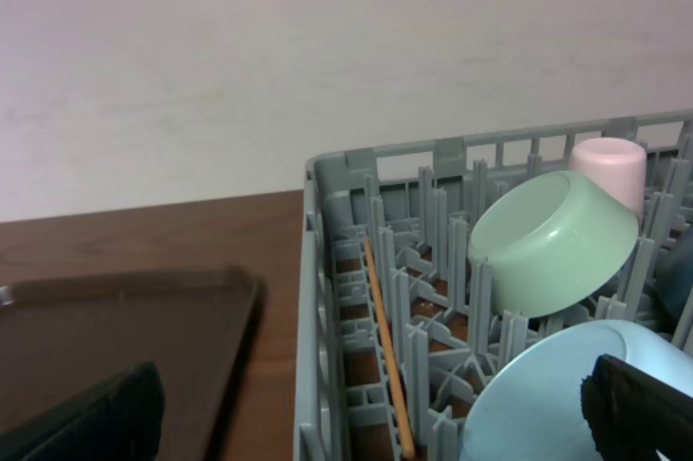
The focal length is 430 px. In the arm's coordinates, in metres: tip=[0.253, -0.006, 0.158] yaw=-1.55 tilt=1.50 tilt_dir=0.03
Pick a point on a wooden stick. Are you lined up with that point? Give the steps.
Wooden stick: at (407, 444)
Spot straight below the gripper: below the picture
Error right in the picture: about 0.005 m
Error up in the picture: about 0.096 m
Picture right, in the arm's axes = (cos(yaw), sin(yaw)) = (cos(-1.55), sin(-1.55)) = (0.021, -1.000)
Picture up, in the arm's axes = (-sin(yaw), cos(yaw)) = (1.000, 0.021)
Move = error right * picture right + error up * picture up = 0.005 * (0.021, -1.000) + 0.096 * (1.000, 0.021) = (0.096, -0.003) m
Target = tip + move = (0.253, -0.006) + (0.096, -0.003) = (0.349, -0.009) m
Distance to move = sqrt(0.096^2 + (-0.003)^2) = 0.096 m
Lined up (within 0.02 m)? 0.096 >= 0.02, so no
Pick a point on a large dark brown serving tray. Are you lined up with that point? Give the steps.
Large dark brown serving tray: at (45, 335)
Spot straight below the gripper: below the picture
Error right in the picture: about -0.327 m
Error up in the picture: about 0.243 m
Picture right, in the arm's axes = (cos(yaw), sin(yaw)) = (cos(-1.55), sin(-1.55)) = (0.021, -1.000)
Picture up, in the arm's axes = (-sin(yaw), cos(yaw)) = (1.000, 0.021)
Move = error right * picture right + error up * picture up = -0.327 * (0.021, -1.000) + 0.243 * (1.000, 0.021) = (0.236, 0.332) m
Target = tip + move = (0.253, -0.006) + (0.236, 0.332) = (0.489, 0.326) m
Distance to move = sqrt(0.236^2 + 0.332^2) = 0.407 m
Lined up (within 0.02 m)? 0.407 >= 0.02, so no
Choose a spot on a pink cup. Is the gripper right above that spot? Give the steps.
Pink cup: at (608, 159)
Spot straight below the gripper: below the picture
Error right in the picture: about 0.190 m
Error up in the picture: about 0.274 m
Picture right, in the arm's axes = (cos(yaw), sin(yaw)) = (cos(-1.55), sin(-1.55)) = (0.021, -1.000)
Picture up, in the arm's axes = (-sin(yaw), cos(yaw)) = (1.000, 0.021)
Move = error right * picture right + error up * picture up = 0.190 * (0.021, -1.000) + 0.274 * (1.000, 0.021) = (0.278, -0.184) m
Target = tip + move = (0.253, -0.006) + (0.278, -0.184) = (0.531, -0.190) m
Distance to move = sqrt(0.278^2 + (-0.184)^2) = 0.333 m
Lined up (within 0.02 m)? 0.333 >= 0.02, so no
